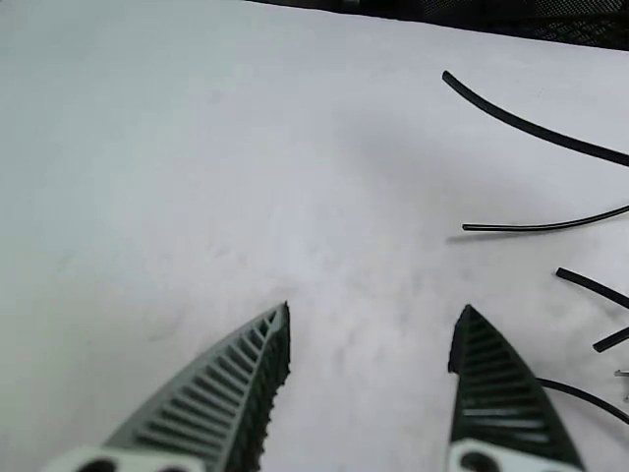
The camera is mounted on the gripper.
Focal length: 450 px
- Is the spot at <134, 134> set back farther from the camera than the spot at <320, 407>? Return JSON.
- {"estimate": true}
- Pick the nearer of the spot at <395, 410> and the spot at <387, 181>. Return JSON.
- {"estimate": "spot at <395, 410>"}
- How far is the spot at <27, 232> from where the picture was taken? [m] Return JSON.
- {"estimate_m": 0.242}
